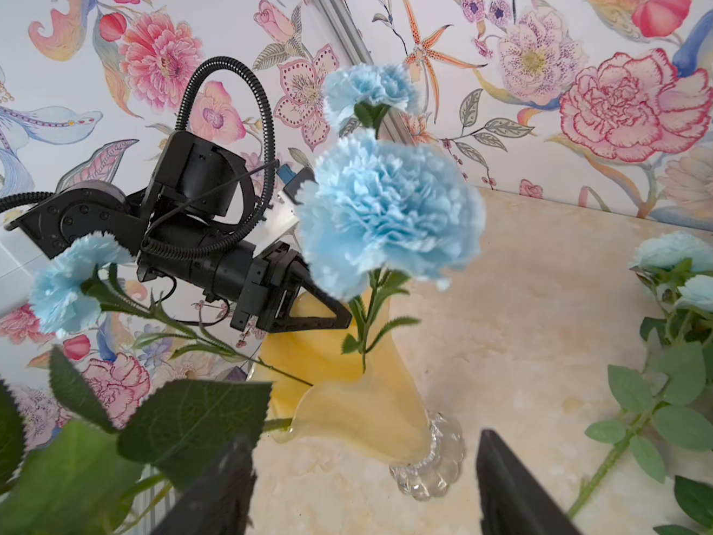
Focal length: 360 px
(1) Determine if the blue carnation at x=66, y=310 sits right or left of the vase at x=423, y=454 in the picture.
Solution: left
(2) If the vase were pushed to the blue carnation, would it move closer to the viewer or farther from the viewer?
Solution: closer
